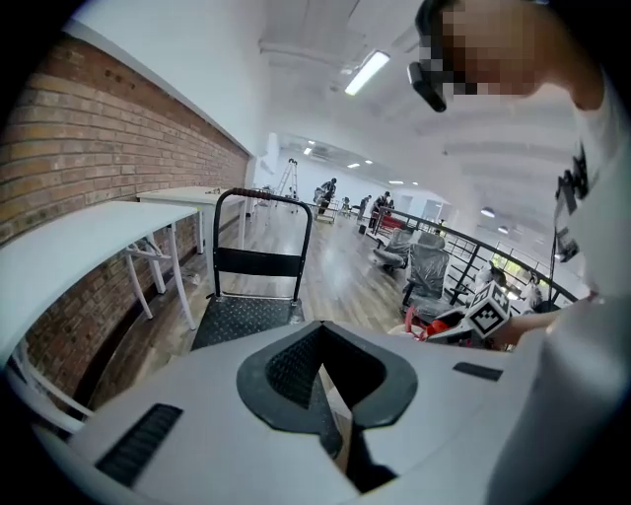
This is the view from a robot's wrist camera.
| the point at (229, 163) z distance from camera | 1.9 meters |
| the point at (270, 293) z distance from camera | 1.2 meters |
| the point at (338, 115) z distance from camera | 2.8 meters |
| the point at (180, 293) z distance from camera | 0.6 meters |
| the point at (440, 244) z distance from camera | 1.5 meters |
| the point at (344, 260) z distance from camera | 2.3 meters |
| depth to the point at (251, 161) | 2.9 meters |
